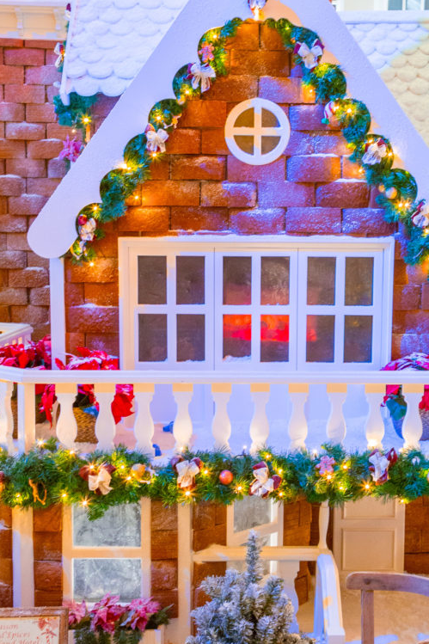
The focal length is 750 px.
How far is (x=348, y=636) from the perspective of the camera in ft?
13.2

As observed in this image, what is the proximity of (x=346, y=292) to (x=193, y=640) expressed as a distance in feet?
7.83

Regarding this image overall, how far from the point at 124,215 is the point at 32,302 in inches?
98.3

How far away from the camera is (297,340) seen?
482cm

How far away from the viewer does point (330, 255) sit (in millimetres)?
4771

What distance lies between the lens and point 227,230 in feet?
15.5

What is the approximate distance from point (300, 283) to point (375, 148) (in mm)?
950

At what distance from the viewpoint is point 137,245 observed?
4.73m

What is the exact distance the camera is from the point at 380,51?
5.68 m

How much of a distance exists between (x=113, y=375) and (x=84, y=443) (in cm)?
76

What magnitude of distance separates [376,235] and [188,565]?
2284 millimetres

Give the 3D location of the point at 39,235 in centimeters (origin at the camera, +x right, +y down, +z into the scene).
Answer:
(-101, -50, 444)

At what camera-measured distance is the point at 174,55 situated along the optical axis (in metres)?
4.36

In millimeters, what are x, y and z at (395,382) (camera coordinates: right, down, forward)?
(927, 309, 3806)

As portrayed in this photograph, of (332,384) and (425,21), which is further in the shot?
(425,21)

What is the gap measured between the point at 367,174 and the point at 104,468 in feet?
7.56

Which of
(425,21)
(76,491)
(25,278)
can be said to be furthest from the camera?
(25,278)

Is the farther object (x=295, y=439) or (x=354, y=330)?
(x=354, y=330)

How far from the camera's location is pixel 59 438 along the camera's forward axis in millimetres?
3827

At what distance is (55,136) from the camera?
21.9 ft

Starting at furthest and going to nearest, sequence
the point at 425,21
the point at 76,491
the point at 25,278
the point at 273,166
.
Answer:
1. the point at 25,278
2. the point at 425,21
3. the point at 273,166
4. the point at 76,491

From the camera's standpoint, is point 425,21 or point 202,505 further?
point 425,21

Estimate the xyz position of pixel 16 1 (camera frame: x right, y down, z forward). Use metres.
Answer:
(-1.64, -2.67, 6.42)
